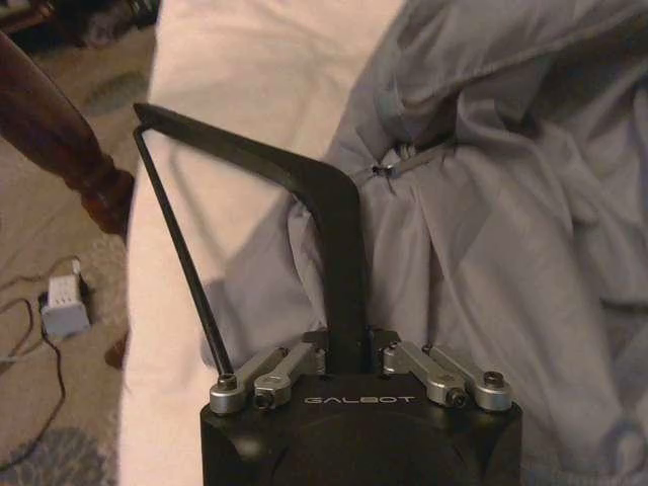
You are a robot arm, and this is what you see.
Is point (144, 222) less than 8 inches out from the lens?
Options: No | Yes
No
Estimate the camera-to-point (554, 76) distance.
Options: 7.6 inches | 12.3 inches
12.3 inches
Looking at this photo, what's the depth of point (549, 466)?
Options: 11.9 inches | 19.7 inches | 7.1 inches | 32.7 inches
7.1 inches
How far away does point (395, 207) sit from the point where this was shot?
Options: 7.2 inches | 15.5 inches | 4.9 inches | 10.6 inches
10.6 inches
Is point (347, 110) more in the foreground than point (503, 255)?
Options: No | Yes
No
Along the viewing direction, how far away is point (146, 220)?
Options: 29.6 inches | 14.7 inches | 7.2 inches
14.7 inches
